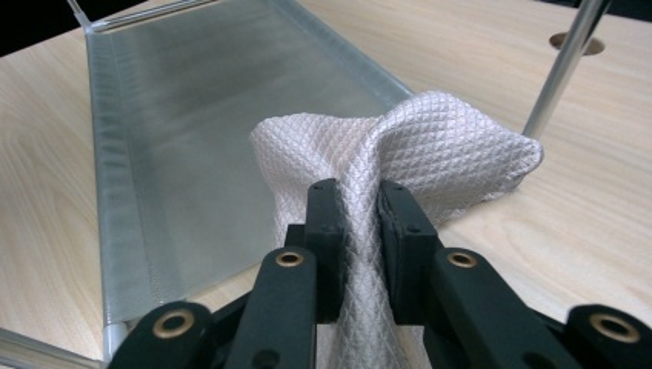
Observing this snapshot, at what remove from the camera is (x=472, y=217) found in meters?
0.22

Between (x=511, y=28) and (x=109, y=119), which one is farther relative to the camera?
(x=511, y=28)

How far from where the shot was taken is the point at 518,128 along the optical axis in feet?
0.88

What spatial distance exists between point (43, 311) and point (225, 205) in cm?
12.3

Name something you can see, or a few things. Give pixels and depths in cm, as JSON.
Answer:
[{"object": "white waffle-weave cloth", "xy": [431, 146], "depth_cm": 14.8}]

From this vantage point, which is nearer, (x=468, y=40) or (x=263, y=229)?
(x=263, y=229)

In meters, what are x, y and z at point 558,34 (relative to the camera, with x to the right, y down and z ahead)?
(0.254, -0.163, 0.361)

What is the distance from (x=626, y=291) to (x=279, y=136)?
20.5cm

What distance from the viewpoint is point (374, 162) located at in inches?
4.65

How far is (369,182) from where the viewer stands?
10.6 centimetres

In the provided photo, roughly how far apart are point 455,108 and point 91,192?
0.27 meters

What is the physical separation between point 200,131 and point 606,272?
30.9 centimetres

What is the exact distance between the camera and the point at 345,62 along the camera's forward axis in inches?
13.94

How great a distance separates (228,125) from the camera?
0.987 feet

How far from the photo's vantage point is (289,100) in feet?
1.04

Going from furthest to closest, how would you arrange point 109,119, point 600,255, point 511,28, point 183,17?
point 183,17 → point 511,28 → point 109,119 → point 600,255

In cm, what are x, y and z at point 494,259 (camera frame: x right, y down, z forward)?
(10.1, 4.5, 19.9)

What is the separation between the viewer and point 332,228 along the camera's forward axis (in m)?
0.08
